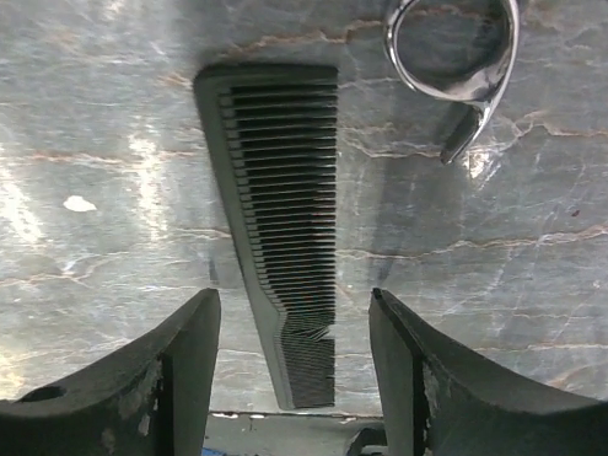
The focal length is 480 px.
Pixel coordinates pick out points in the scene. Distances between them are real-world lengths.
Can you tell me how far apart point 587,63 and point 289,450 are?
254mm

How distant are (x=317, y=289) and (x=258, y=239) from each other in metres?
0.032

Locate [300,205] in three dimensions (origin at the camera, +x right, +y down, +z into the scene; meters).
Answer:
(-0.001, -0.006, 0.123)

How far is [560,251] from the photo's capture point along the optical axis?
0.462ft

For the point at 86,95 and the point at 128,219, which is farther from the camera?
the point at 128,219

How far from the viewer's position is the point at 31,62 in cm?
9.3

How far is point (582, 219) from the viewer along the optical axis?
0.130 m

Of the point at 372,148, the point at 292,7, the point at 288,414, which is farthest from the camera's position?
the point at 288,414

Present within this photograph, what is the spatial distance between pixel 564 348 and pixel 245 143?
158 mm

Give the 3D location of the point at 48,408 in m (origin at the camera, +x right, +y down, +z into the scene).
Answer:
(-0.033, 0.024, 0.062)

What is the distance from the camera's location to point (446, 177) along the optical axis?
118 mm

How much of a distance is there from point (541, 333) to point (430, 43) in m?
0.134

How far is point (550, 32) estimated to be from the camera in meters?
0.089

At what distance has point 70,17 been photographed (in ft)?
0.283

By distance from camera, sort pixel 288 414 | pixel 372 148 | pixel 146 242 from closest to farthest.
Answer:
1. pixel 372 148
2. pixel 146 242
3. pixel 288 414

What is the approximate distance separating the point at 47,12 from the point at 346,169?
68mm

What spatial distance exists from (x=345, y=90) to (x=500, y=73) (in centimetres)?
3.0

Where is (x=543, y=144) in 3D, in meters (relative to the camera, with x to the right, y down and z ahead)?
(0.055, -0.019, 0.110)

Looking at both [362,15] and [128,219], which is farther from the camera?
[128,219]

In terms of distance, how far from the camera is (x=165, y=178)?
11.7 cm

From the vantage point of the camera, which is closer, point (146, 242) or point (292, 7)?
point (292, 7)

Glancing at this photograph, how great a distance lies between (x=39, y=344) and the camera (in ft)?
0.607

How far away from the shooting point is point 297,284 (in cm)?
15.0
